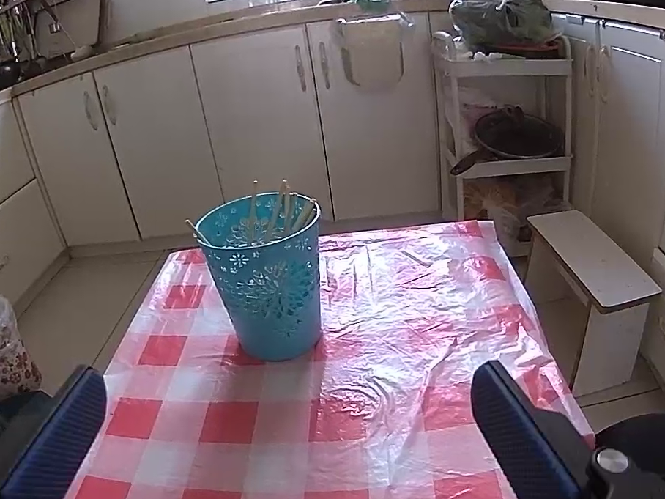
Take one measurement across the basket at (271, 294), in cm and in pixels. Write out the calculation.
Real size ≈ 11.0 cm
Edges: (213, 280), (318, 277)
Size in pixels = √((318 − 213)² + (280 − 277)²) = 105 px
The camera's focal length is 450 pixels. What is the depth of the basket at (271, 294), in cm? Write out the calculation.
Distance from the camera = focal length × real size ÷ size in pixels = 450 × 11.0 ÷ 105 = 47.1 cm
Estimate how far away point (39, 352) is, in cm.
127.2
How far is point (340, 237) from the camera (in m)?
0.725
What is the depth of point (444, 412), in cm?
39.3
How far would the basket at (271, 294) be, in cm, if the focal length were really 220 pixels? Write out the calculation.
Distance from the camera = focal length × real size ÷ size in pixels = 220 × 11.0 ÷ 105 = 23.0 cm
